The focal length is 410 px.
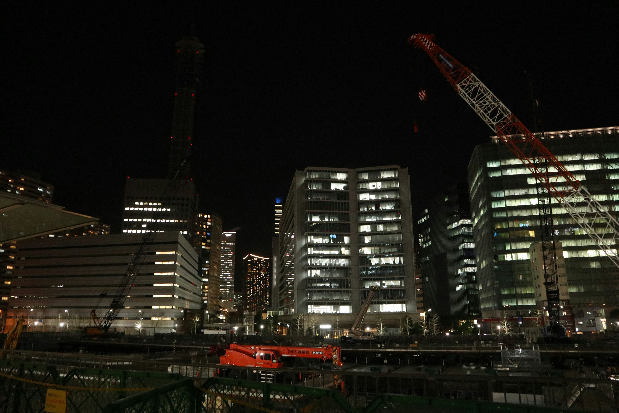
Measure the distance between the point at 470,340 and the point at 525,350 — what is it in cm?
2397

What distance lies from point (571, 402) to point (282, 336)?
184 feet

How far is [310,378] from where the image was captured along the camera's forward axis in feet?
94.3

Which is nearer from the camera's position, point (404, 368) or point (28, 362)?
point (28, 362)

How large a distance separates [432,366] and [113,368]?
35.0m

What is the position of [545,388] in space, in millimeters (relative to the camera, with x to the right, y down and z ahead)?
(8845, 6827, 15398)

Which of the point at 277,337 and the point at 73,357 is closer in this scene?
the point at 73,357

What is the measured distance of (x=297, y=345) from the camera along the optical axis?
54781 mm

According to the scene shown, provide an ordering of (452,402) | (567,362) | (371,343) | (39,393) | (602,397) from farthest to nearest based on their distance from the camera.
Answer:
(371,343), (567,362), (602,397), (39,393), (452,402)

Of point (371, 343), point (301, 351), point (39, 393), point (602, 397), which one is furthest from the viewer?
point (371, 343)

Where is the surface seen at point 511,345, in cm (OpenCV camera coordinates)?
(2598, 1788, 5297)

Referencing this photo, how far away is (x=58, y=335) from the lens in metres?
76.6

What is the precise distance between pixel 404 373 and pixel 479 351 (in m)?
42.6

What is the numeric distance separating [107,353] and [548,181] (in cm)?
8028

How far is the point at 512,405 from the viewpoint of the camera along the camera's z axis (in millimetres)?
5871

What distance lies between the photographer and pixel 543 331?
2662 inches

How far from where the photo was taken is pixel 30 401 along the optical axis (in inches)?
413

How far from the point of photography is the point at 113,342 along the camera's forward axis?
68250mm

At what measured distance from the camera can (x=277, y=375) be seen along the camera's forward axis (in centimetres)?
2530

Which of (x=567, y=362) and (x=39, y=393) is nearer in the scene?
(x=39, y=393)

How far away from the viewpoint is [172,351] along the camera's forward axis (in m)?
51.2

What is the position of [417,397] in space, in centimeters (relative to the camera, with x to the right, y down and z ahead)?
(167, 295, 636)

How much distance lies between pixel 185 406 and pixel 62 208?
10683mm
